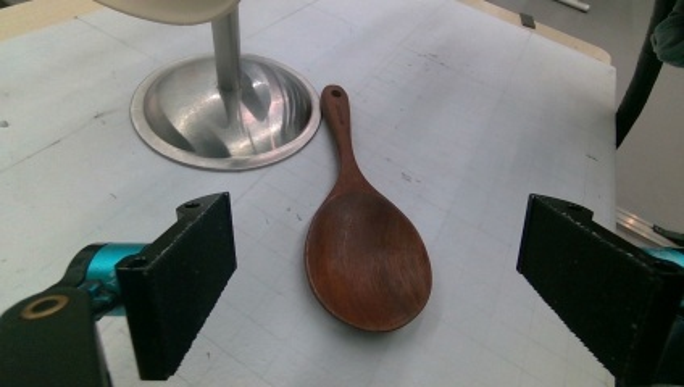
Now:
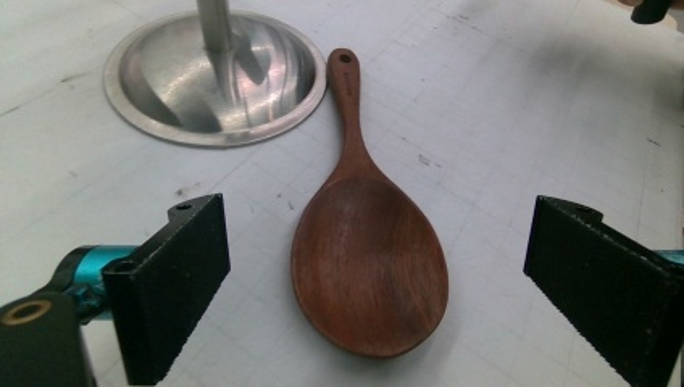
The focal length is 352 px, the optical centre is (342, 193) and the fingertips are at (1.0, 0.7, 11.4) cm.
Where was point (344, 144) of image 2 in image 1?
[340, 165]
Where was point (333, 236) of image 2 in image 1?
[336, 240]
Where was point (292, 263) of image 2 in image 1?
[305, 262]
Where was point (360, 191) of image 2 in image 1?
[356, 203]
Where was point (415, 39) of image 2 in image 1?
[393, 75]
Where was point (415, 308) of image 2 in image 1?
[406, 294]
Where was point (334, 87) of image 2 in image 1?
[328, 118]
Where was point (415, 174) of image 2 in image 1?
[400, 189]
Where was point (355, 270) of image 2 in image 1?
[356, 266]
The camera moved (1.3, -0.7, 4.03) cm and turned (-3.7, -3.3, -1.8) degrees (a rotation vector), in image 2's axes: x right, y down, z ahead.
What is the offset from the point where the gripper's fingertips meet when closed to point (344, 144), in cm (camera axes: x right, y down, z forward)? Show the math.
In image 1: (340, 165)
Lens distortion: small
Without the rotation = (340, 165) rotated by (3.7, 3.3, 1.8) degrees = (362, 142)
Parallax in x = 362 - 344 = 18 px
Pixels from centre = 362 - 342 = 20 px
Depth = (focal length * move right - pixels from centre * move ahead) / parallax = (352 * 1.3 - 20 * 4.03) / 18 = (457.6 - 80.6) / 18 = 377 / 18 = 20.9 cm
Right of the camera = (x - centre x) * depth / focal length = (344 - 342) * 20.9 / 352 = 0.1 cm
Down from the camera = (y - centre y) * depth / focal length = (144 - 193) * 20.9 / 352 = -2.9 cm
Offset = (right, down, depth) - fingertips = (0.1, -2.9, 20.9) - (1.0, 0.7, 11.4) = (-0.9, -3.6, 9.5) cm
Between the fingers? no
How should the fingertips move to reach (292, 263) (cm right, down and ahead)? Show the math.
In image 1: (305, 262)
Lens distortion: small
Without the rotation = (305, 262) rotated by (3.7, 3.3, 1.8) degrees = (324, 238)
Parallax in x = 324 - 292 = 32 px
Pixels from centre = 324 - 342 = -18 px
Depth = (focal length * move right - pixels from centre * move ahead) / parallax = (352 * 1.3 - (-18) * 4.03) / 32 = (457.6 - (-72.54)) / 32 = 530.14 / 32 = 16.6 cm
Right of the camera = (x - centre x) * depth / focal length = (292 - 342) * 16.6 / 352 = -2.4 cm
Down from the camera = (y - centre y) * depth / focal length = (263 - 193) * 16.6 / 352 = 3.3 cm
Offset = (right, down, depth) - fingertips = (-2.4, 3.3, 16.6) - (1.0, 0.7, 11.4) = (-3.4, 2.6, 5.2) cm
Between the fingers? no
